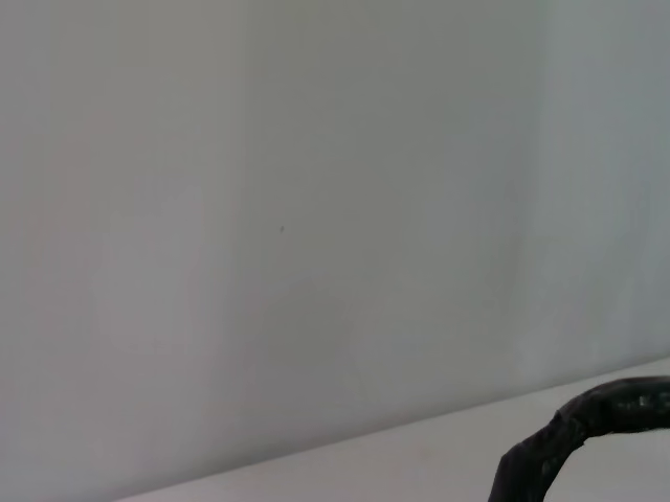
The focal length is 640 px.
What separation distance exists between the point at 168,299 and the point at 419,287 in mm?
202

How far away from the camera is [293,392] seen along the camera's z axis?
1.514 feet

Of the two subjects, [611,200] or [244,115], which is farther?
[611,200]

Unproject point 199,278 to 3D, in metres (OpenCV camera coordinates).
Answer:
(-0.081, 0.016, 0.403)

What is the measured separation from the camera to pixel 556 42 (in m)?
0.52

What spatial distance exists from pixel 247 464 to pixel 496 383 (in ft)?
0.80

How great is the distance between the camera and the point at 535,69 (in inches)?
20.40

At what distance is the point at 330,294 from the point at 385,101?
14.2 centimetres

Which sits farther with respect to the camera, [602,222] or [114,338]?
[602,222]

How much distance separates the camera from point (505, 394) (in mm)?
586

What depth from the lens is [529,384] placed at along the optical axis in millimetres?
601

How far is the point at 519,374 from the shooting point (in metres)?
0.59

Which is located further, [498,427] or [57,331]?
[498,427]

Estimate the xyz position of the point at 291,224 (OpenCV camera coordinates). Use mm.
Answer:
(-25, -20, 430)

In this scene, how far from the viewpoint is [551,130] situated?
0.54 m

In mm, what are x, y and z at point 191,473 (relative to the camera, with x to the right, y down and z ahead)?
(-92, 148, 431)

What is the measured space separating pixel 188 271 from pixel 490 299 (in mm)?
274

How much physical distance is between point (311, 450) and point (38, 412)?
0.19 meters

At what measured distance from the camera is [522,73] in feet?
1.68

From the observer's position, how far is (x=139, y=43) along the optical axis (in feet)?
1.16

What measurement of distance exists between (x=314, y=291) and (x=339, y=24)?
0.591 feet
